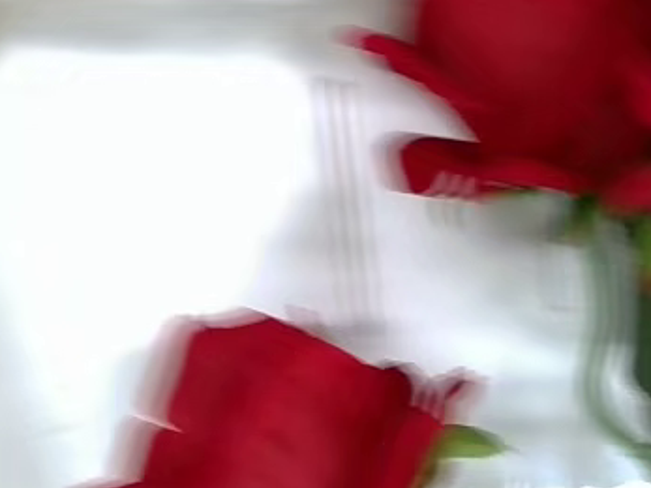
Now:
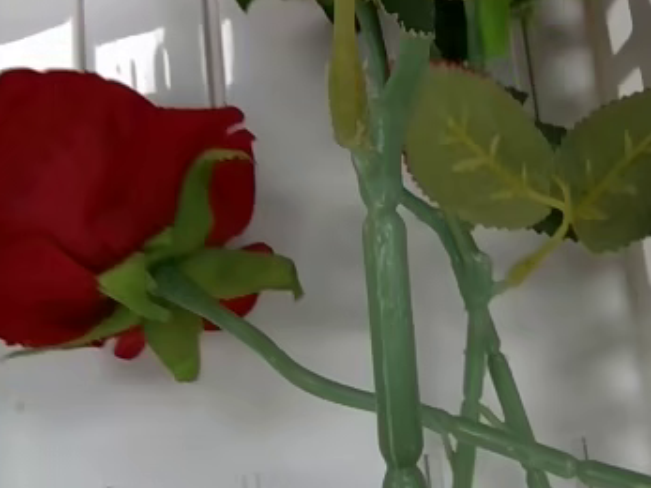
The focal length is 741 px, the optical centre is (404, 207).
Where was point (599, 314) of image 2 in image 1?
out of view
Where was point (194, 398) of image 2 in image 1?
out of view
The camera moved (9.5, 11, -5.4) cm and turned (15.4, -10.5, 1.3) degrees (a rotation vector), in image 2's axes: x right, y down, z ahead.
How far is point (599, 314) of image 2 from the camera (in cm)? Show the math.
Match in image 1: out of view, so can't triangulate
Estimated depth ≈ 23.6 cm
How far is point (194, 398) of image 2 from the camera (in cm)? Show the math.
Match in image 1: out of view, so can't triangulate
Estimated depth ≈ 24.5 cm
